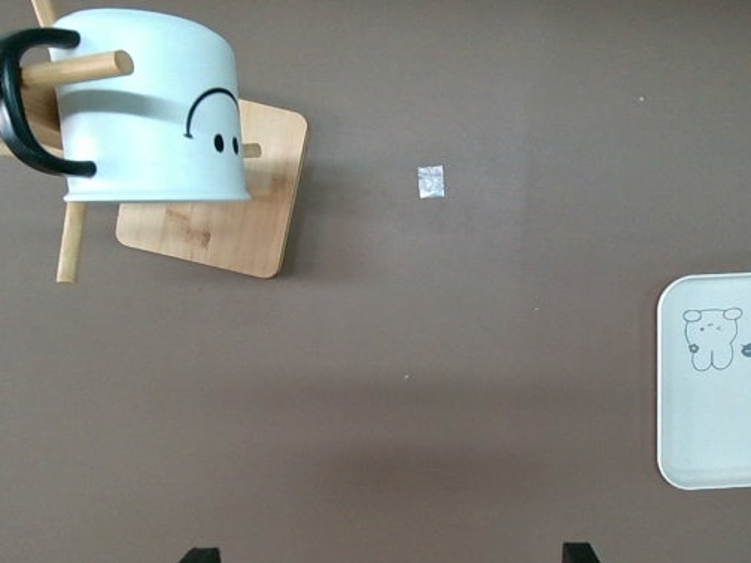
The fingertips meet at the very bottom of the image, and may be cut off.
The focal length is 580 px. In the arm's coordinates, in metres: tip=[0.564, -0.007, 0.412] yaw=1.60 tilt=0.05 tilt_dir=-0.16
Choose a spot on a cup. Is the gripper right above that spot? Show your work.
Cup: pixel (151, 133)
Where the gripper would land: (426, 343)
Error right in the picture ≈ -0.116 m
Error up in the picture ≈ 0.142 m
Picture right, in the arm's axes = (cos(yaw), sin(yaw)) = (cos(1.60), sin(1.60)) = (-0.029, 1.000)
Picture up, in the arm's axes = (-sin(yaw), cos(yaw)) = (-1.000, -0.029)
Move = error right × picture right + error up × picture up = -0.116 × (-0.029, 1.000) + 0.142 × (-1.000, -0.029) = (-0.139, -0.120) m
New position = tip + move = (0.564, -0.007) + (-0.139, -0.120) = (0.425, -0.127) m
Length of the move = √((-0.139)² + (-0.120)²) = 0.184 m
Lined up (within 0.02 m)? 0.184 ≥ 0.02, so no
